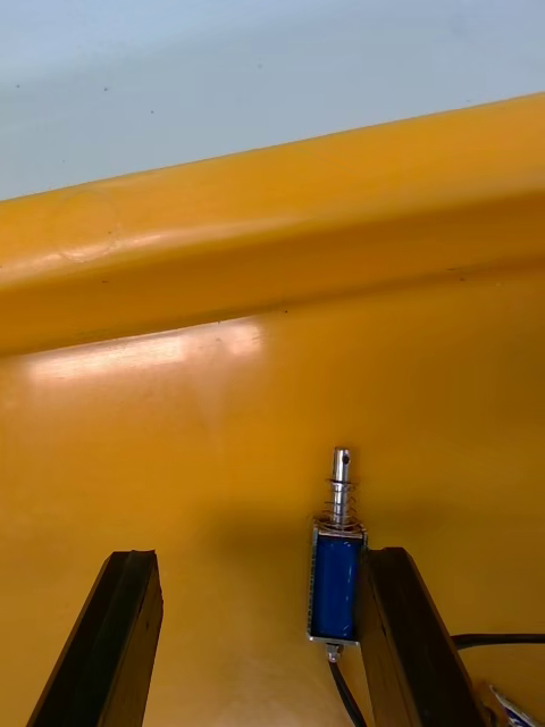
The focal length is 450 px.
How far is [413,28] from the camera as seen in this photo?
0.463 ft

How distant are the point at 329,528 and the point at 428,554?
33mm

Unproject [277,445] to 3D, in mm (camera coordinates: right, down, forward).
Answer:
(5, 29, 139)

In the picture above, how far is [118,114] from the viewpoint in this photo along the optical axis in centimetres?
14.9

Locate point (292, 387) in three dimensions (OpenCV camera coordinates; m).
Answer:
(0.009, 0.011, 0.139)

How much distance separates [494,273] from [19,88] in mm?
169

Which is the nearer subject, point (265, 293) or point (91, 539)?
point (265, 293)

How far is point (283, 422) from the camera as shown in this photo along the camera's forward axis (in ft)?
0.46

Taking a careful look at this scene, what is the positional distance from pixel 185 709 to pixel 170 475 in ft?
0.24

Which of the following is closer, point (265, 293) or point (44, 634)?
point (265, 293)

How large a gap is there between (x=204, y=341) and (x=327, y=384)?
0.04 metres

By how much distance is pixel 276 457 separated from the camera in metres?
0.14

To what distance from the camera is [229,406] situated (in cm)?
14.0

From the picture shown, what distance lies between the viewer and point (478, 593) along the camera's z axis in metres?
0.13

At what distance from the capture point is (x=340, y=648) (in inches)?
5.00

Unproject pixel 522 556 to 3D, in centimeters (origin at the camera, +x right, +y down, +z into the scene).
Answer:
(7.8, 6.1, 13.3)

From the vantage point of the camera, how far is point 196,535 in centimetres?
14.0

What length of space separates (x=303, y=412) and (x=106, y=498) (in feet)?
0.23

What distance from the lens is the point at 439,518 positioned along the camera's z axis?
0.442 ft

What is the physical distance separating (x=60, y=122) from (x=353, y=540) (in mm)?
164
